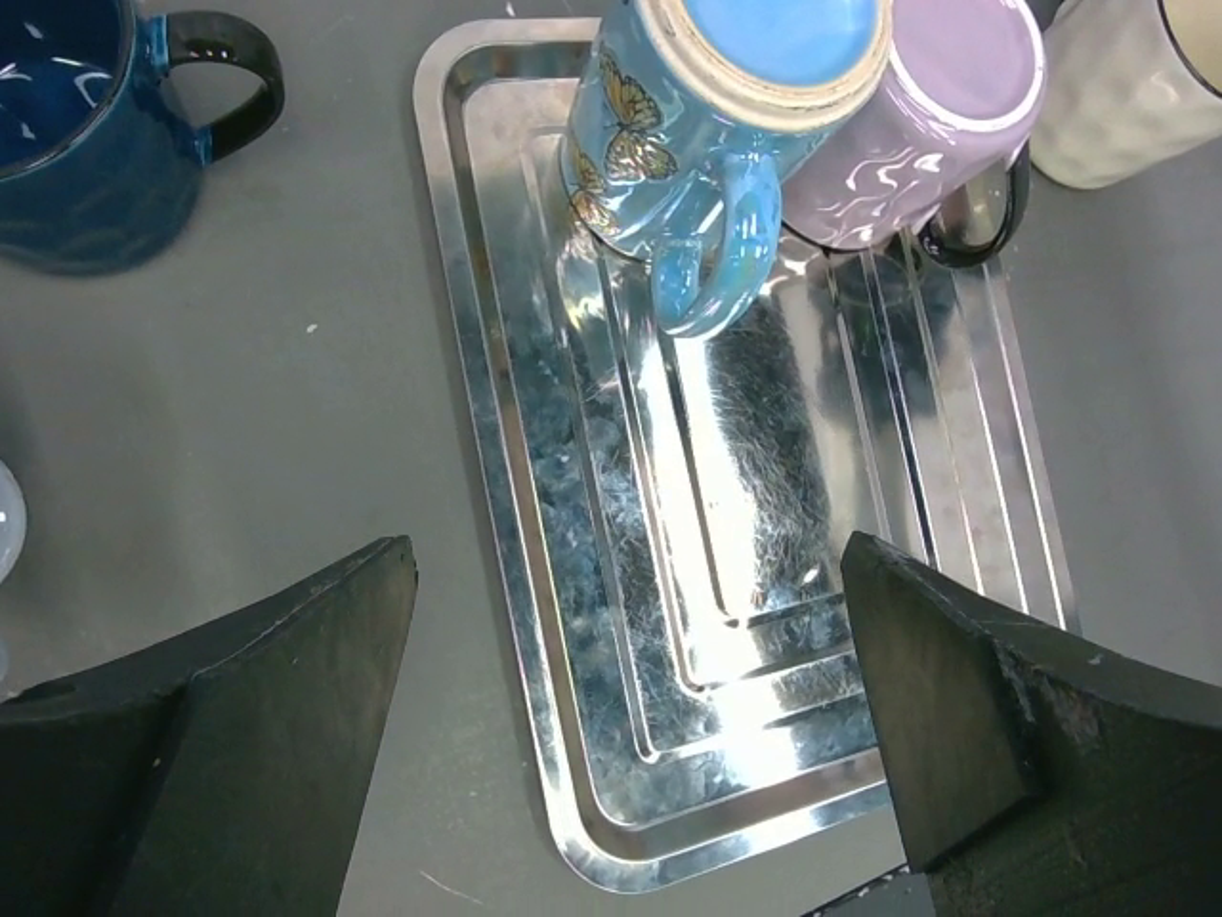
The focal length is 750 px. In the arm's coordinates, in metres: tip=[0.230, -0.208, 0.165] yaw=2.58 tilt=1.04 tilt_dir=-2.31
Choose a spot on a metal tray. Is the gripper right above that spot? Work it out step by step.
Metal tray: at (680, 486)
Going straight down, the gripper lands at: (522, 563)
Gap right in the image ≈ 0.066 m
Gap up in the image ≈ 0.032 m
Image right, in the arm's axes = (cos(yaw), sin(yaw)) = (cos(2.58), sin(2.58)) = (-0.846, 0.533)
Image up, in the arm's axes = (-sin(yaw), cos(yaw)) = (-0.533, -0.846)
Move = gap right * image right + gap up * image up = 0.066 * (-0.846, 0.533) + 0.032 * (-0.533, -0.846) = (-0.073, 0.008) m
Target = tip + move = (0.230, -0.208) + (-0.073, 0.008) = (0.157, -0.200) m
Distance to move = sqrt((-0.073)^2 + 0.008^2) = 0.073 m
Lined up (within 0.02 m)? 0.073 >= 0.02, so no
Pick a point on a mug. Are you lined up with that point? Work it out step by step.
Mug: at (707, 100)
Going straight down, the gripper lands at: (522, 563)
Gap right in the image ≈ 0.033 m
Gap up in the image ≈ 0.127 m
Image right, in the arm's axes = (cos(yaw), sin(yaw)) = (cos(2.58), sin(2.58)) = (-0.846, 0.533)
Image up, in the arm's axes = (-sin(yaw), cos(yaw)) = (-0.533, -0.846)
Move = gap right * image right + gap up * image up = 0.033 * (-0.846, 0.533) + 0.127 * (-0.533, -0.846) = (-0.096, -0.090) m
Target = tip + move = (0.230, -0.208) + (-0.096, -0.090) = (0.134, -0.298) m
Distance to move = sqrt((-0.096)^2 + (-0.090)^2) = 0.132 m
Lined up (within 0.02 m)? 0.132 >= 0.02, so no
